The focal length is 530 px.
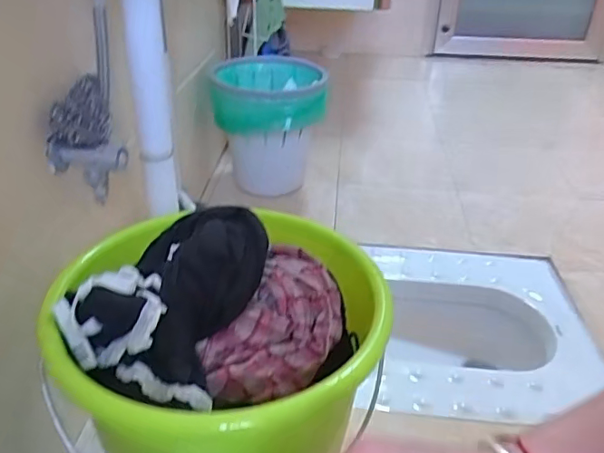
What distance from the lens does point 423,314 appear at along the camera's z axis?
1016 mm

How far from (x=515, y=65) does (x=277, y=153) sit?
140.0 cm

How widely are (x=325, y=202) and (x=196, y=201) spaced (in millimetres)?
370

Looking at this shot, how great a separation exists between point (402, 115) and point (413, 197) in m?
0.525

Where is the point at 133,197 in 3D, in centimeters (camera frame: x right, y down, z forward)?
(-24.6, -4.2, 76.8)

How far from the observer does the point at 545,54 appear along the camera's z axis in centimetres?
219.1

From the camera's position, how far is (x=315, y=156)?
134.5 cm

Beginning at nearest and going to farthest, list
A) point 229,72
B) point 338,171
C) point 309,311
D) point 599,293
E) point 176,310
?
point 176,310
point 309,311
point 599,293
point 229,72
point 338,171

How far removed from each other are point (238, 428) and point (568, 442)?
210 mm

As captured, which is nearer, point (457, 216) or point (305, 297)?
point (305, 297)

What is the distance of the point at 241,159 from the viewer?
1.288 metres

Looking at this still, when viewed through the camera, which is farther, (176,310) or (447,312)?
(447,312)

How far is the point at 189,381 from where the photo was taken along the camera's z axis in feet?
1.483

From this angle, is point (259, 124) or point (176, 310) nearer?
point (176, 310)

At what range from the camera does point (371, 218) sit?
1.271 metres

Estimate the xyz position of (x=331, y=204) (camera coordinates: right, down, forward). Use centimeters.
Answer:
(7.2, -5.5, 129.1)

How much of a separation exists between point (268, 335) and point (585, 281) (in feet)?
2.583

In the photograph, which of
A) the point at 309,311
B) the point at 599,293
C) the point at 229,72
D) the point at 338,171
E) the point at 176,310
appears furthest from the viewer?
the point at 338,171

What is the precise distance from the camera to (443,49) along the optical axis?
220.6cm

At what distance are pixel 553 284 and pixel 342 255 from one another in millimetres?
618

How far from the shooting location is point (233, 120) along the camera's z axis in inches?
44.35

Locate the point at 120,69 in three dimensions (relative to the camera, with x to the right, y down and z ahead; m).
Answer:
(-0.242, -0.210, 0.701)

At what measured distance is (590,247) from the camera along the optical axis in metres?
1.100
